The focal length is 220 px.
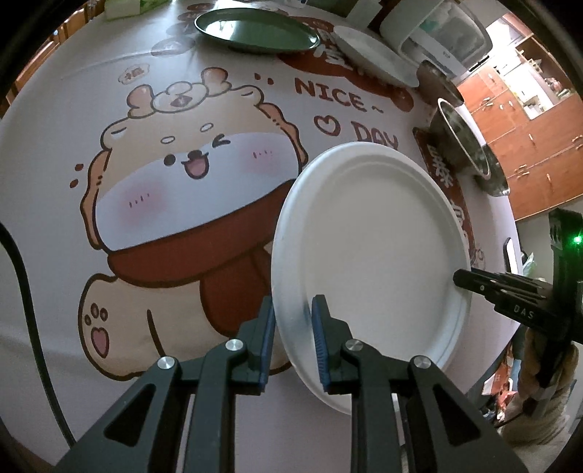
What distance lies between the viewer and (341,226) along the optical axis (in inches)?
6.07

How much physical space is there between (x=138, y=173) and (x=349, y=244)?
0.16 metres

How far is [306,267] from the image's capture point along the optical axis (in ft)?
0.44

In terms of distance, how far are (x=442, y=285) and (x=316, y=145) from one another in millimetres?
188

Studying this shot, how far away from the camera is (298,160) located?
6.70 inches

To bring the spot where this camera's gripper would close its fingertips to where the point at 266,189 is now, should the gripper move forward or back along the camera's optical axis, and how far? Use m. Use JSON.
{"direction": "forward", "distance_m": 0.024}

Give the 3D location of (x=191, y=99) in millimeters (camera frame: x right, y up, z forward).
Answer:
(-86, 129, 150)

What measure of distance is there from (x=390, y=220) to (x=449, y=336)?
5.43 inches

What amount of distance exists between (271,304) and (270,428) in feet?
0.32

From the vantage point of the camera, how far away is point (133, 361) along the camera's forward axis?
0.10 meters

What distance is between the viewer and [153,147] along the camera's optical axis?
0.13 meters

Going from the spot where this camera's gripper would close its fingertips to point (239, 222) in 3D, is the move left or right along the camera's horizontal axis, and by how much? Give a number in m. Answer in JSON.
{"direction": "left", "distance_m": 0.032}

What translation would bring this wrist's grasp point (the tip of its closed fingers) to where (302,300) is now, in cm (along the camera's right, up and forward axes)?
(0.7, 0.6, -1.2)

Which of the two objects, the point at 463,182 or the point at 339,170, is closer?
the point at 339,170

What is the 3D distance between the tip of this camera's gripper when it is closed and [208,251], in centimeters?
5.9

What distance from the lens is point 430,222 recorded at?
19.7 centimetres

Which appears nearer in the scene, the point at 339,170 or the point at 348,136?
the point at 339,170

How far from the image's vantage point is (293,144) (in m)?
0.17

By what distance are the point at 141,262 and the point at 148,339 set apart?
48 millimetres

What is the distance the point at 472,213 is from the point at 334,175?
293 mm

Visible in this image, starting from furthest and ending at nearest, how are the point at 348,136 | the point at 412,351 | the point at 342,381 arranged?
the point at 348,136 → the point at 412,351 → the point at 342,381

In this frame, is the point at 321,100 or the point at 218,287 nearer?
the point at 218,287

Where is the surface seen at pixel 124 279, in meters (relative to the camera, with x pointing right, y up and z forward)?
(-0.102, -0.020, 0.109)

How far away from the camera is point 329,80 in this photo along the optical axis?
21.7cm

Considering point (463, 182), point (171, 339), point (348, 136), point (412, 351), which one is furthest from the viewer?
point (463, 182)

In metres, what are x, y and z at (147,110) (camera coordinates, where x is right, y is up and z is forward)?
(-0.121, 0.116, 0.134)

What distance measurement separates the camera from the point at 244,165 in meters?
0.15
